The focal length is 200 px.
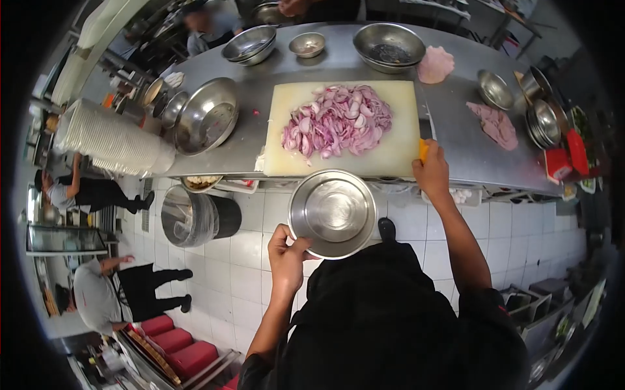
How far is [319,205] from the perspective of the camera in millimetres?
448

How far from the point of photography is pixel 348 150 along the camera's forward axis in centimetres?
50.6

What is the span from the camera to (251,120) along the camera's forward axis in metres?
0.605

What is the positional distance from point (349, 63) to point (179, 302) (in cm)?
222.3

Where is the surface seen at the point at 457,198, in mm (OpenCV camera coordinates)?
(851, -2, 1007)

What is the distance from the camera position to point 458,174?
470mm

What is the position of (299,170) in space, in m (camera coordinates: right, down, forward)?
(-0.050, -0.074, 0.516)

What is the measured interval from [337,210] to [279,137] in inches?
10.53

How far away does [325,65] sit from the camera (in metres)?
0.585

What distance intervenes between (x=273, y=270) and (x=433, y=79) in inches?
27.84

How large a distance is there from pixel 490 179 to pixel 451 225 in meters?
0.340

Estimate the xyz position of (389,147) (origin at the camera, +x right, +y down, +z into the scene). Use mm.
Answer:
(182, -130, 478)

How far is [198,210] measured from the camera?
0.983 meters

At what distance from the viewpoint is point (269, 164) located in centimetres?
52.5

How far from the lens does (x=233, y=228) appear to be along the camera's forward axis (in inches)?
60.18

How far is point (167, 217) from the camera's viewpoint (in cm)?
106.3

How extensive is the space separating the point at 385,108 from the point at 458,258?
40.3cm

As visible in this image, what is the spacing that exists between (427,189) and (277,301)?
36.8 cm
